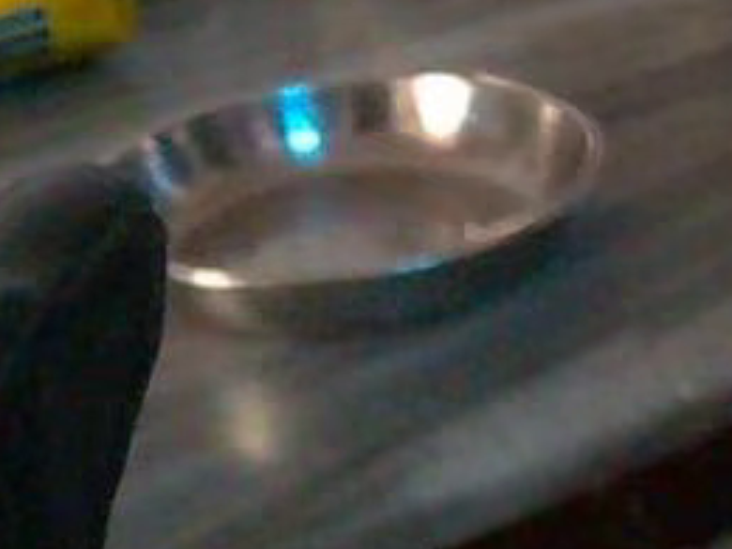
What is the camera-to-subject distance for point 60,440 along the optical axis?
0.078 metres

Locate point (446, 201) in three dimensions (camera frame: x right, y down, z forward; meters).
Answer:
(0.026, -0.024, 0.359)

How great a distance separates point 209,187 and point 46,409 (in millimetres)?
302

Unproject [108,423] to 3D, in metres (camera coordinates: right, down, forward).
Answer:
(-0.019, 0.011, 0.089)

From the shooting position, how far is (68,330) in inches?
3.09

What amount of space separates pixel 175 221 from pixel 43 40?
0.682 feet

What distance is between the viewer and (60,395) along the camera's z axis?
0.254ft

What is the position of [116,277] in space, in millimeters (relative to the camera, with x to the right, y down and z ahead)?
(-19, 0, 89)

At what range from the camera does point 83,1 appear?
52.8 centimetres

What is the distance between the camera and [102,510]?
90 millimetres

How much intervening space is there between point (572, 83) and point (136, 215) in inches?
15.55

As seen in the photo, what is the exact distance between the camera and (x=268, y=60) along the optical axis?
1.795ft

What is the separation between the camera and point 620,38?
51.8cm

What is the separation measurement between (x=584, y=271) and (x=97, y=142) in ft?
0.736

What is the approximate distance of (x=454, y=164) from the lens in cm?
37.6

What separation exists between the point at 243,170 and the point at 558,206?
0.407 feet

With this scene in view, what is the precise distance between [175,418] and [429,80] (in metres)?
0.163

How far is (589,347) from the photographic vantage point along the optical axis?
0.948 feet
